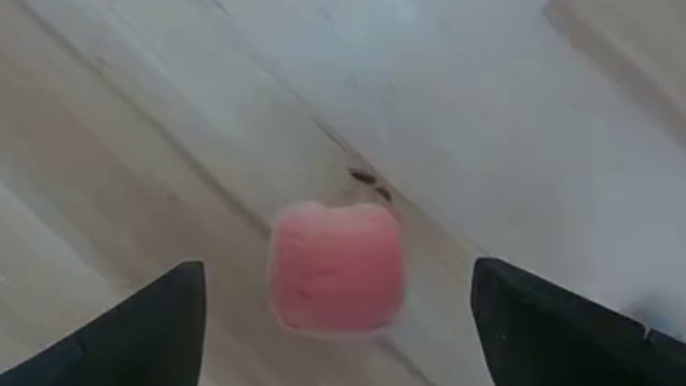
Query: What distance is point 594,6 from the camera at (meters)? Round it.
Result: approximately 0.13m
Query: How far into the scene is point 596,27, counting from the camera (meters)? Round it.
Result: approximately 0.13m
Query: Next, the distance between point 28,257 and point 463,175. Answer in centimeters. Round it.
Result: approximately 10cm
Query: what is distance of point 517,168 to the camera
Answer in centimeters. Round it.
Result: approximately 13cm
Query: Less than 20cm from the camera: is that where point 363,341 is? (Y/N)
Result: Y
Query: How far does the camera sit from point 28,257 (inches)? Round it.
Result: approximately 5in
